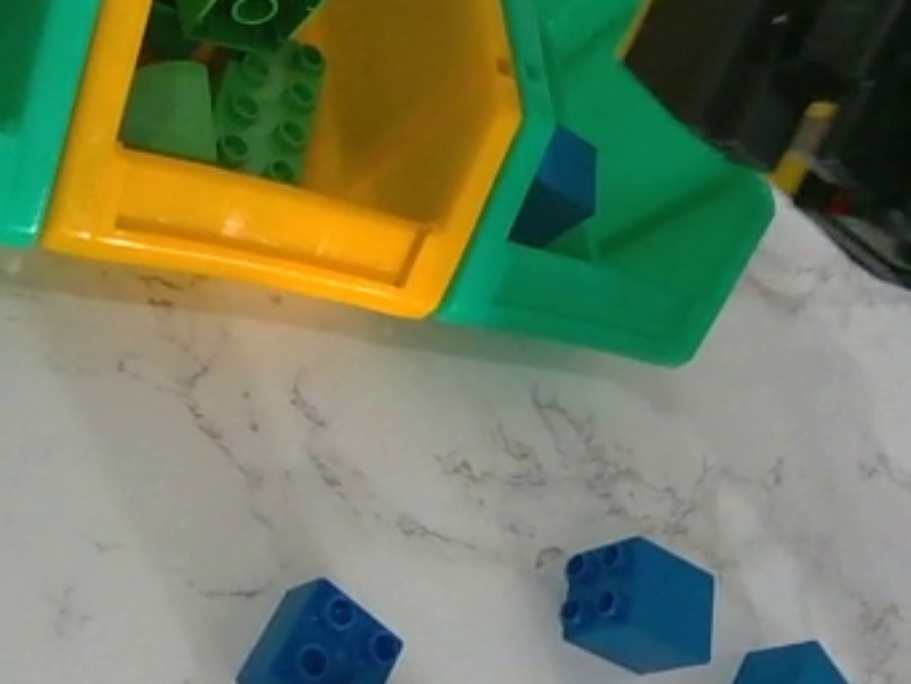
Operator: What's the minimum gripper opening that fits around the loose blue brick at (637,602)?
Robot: I'd put it at 51 millimetres.
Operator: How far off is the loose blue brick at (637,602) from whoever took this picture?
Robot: That's 333 millimetres.
